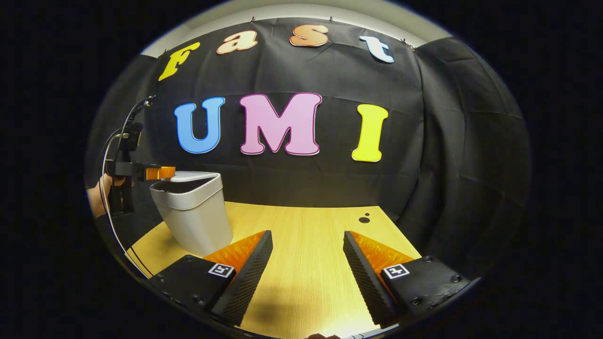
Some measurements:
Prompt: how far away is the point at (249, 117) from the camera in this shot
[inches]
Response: 22.4 in

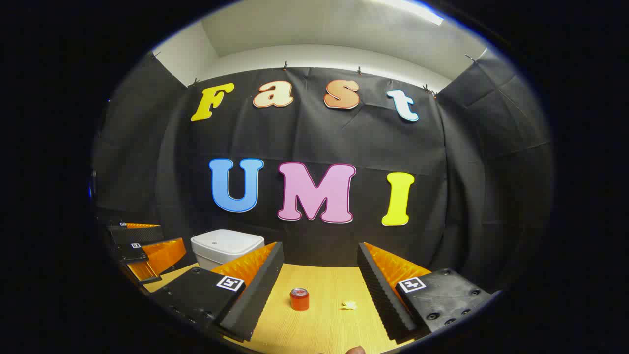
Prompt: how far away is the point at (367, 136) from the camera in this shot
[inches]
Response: 28.8 in

